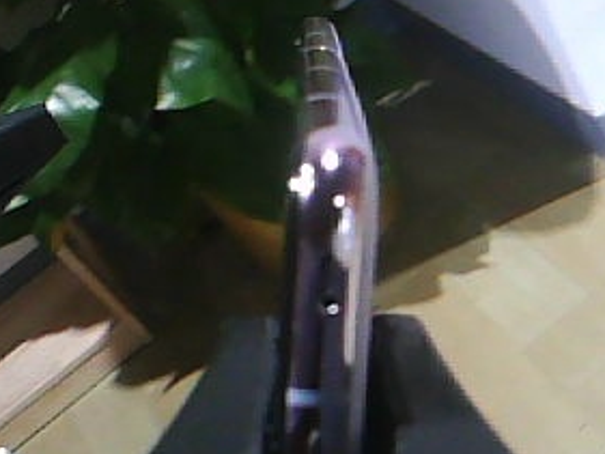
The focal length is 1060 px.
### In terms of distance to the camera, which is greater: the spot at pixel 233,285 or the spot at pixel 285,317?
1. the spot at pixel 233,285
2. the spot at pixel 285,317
1. the spot at pixel 233,285

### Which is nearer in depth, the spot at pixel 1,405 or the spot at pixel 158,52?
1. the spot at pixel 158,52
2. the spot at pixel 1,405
1. the spot at pixel 158,52

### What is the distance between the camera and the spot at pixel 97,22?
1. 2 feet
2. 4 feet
2. 4 feet

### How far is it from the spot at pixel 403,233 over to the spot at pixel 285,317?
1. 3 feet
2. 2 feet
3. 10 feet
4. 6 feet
4. 6 feet

